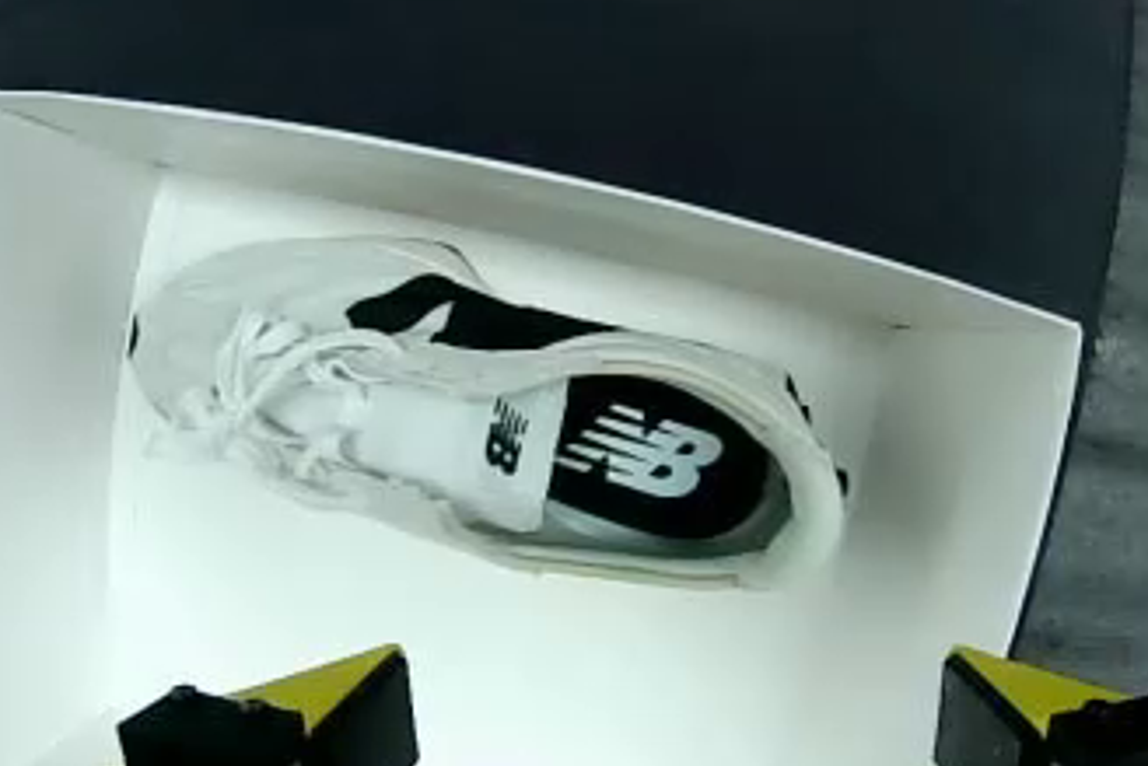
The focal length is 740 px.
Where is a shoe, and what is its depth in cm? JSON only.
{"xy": [551, 442], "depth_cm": 22.5}
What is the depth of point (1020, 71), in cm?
32.8
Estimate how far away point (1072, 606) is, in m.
0.353
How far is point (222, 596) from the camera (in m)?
0.306
